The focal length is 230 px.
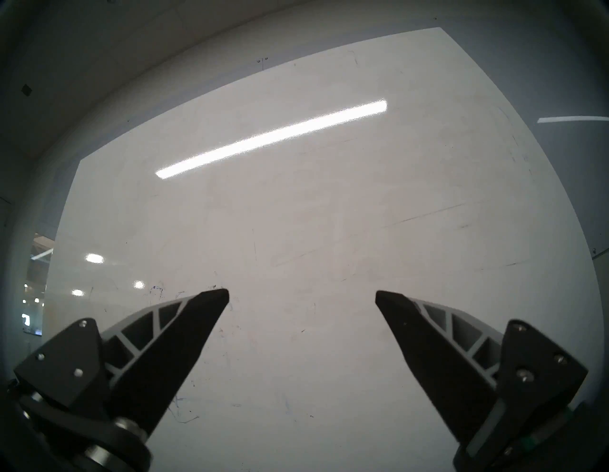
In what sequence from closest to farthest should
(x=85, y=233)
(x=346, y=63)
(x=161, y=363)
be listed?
(x=161, y=363), (x=346, y=63), (x=85, y=233)

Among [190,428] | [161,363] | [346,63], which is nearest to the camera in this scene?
[161,363]

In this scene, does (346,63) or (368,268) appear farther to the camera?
(346,63)

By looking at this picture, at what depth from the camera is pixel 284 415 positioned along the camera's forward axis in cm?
26.8

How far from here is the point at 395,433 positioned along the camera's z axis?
0.227m

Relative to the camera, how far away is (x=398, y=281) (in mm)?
293

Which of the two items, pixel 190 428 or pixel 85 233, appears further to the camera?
pixel 85 233

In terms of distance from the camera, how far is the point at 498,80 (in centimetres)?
70.5

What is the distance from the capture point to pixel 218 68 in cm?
124.0

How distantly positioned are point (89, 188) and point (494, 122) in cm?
99.4

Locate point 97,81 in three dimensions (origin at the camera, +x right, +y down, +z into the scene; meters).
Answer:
(-1.684, -1.235, 1.488)

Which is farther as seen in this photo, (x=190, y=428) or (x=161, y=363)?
(x=190, y=428)

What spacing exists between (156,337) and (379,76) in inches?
21.54

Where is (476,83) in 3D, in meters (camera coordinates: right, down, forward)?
(0.334, -0.282, 0.370)

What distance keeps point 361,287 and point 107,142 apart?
1.833 metres

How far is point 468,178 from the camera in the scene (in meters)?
0.314

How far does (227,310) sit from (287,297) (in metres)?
0.098

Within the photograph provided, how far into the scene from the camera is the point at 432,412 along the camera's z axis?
22.5 centimetres

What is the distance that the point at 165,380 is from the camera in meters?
0.066

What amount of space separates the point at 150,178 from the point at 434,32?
0.763 metres

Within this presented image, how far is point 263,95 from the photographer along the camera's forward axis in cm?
51.0

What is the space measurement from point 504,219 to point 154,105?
1757 millimetres

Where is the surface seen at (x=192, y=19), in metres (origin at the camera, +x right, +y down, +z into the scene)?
(-0.734, -1.427, 1.281)
